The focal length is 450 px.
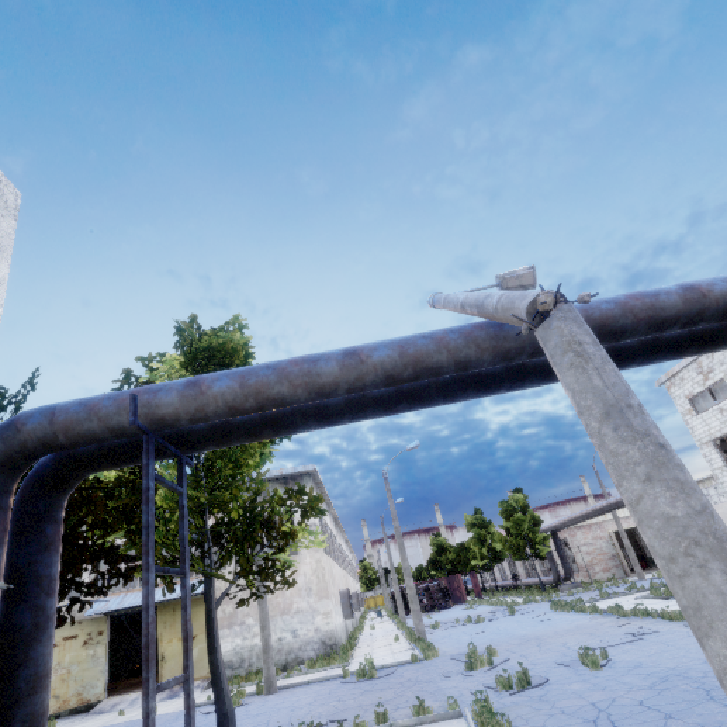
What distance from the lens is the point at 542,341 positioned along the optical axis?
3978 mm

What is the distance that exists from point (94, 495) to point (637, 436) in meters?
10.2

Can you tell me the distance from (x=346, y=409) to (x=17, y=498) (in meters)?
4.41

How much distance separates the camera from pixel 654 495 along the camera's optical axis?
2.95 m

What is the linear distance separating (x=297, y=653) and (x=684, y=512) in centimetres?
2441

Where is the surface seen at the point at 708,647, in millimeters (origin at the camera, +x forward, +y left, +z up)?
(2538, -1935, -1615)

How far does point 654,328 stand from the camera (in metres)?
5.54

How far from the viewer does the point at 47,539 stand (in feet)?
17.5

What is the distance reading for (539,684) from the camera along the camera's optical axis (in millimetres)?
10491

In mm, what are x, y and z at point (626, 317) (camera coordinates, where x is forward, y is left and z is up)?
(5447, -3041, 505)

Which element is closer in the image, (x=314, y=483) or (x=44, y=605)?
(x=44, y=605)

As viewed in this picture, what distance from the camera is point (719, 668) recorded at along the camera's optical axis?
2477 mm

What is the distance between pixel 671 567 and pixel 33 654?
631 cm

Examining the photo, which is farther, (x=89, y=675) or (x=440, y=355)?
(x=89, y=675)

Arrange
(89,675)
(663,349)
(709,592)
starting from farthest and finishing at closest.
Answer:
(89,675), (663,349), (709,592)

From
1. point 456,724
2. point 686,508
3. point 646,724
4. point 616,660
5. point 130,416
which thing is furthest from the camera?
point 616,660

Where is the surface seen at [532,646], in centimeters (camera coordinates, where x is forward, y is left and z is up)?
(1578, -600, -1018)

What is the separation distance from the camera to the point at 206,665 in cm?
2178

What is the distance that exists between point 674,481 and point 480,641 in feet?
65.8

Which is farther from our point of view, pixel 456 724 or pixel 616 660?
pixel 616 660

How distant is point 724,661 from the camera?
2448 mm

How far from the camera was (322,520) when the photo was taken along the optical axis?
2965 centimetres

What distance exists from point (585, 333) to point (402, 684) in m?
14.2
